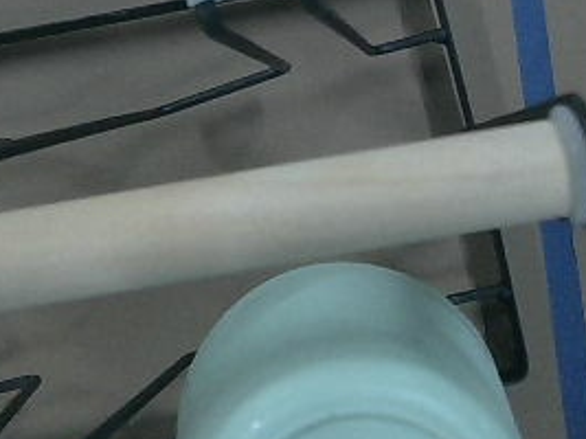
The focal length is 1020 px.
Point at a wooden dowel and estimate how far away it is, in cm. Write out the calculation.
Location: (499, 176)
Edges: (95, 199), (111, 292)
Span in the image = sqrt((111 - 95)^2 + (292 - 199)^2) = 94 px
True span: about 1.3 cm
Distance = focal length * true span / span in the image = 1020 * 1.3 / 94 = 14.1 cm
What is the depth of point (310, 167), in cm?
14.4
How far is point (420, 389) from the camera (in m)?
0.161
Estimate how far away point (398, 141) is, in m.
0.322
